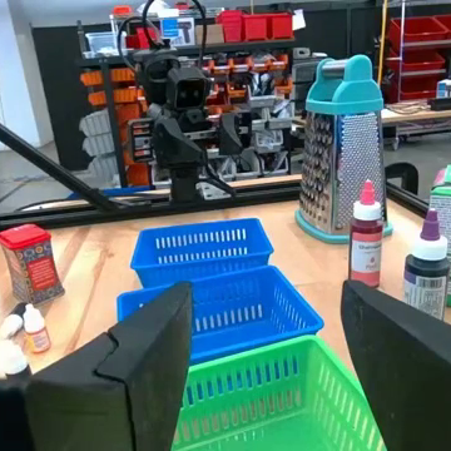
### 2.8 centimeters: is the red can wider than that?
yes

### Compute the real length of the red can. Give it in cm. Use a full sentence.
Taking its longest dimension, the red can measures about 9.3 centimeters.

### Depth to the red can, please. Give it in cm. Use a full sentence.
The image puts the red can at a depth of 45.0 centimeters.

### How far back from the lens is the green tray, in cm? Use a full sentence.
The distance between the lens and the green tray is 28.6 centimeters.

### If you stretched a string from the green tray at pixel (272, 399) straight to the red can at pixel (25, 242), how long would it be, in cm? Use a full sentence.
As the crow flies, the green tray at pixel (272, 399) to the red can at pixel (25, 242) is 32.3 centimeters.

